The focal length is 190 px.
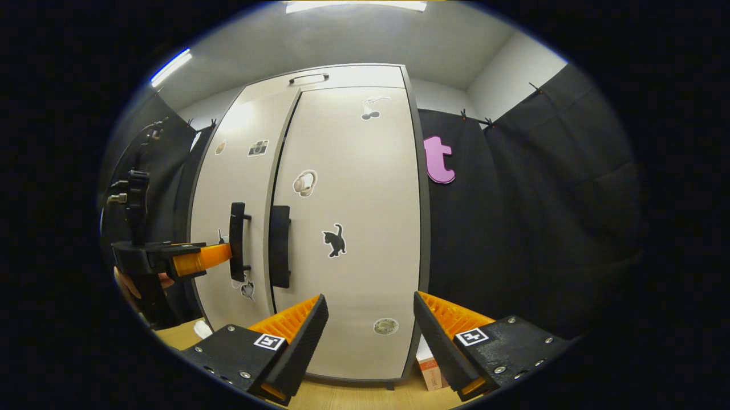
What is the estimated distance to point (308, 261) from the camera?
28.1 cm

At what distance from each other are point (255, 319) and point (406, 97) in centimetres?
62.7

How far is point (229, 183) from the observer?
29.3 cm

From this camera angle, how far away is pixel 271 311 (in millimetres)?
251

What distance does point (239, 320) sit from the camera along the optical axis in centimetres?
24.2

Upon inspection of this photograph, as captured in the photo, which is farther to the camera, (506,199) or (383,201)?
(506,199)

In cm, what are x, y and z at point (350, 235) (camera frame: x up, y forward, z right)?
(-4.8, 28.7, -2.4)

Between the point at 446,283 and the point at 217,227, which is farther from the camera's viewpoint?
the point at 446,283

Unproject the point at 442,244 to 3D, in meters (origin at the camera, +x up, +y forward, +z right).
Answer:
(-0.162, 0.671, 0.310)

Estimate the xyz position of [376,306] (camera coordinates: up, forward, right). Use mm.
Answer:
(-188, 268, 19)

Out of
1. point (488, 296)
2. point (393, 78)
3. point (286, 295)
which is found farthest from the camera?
point (488, 296)

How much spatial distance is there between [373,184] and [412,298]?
23.3 centimetres

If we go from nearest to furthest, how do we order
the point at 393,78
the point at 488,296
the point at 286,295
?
the point at 286,295
the point at 393,78
the point at 488,296

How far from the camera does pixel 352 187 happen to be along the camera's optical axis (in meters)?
0.30

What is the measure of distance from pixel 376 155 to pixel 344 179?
74 mm

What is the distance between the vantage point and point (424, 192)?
29.7cm

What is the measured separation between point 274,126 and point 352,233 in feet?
1.01

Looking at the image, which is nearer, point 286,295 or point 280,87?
point 286,295

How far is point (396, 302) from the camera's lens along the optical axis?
26.9 cm

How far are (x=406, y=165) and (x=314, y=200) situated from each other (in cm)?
17.3

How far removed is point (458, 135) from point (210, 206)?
1.04 meters

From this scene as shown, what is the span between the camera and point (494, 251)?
629 millimetres

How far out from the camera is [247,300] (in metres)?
0.25
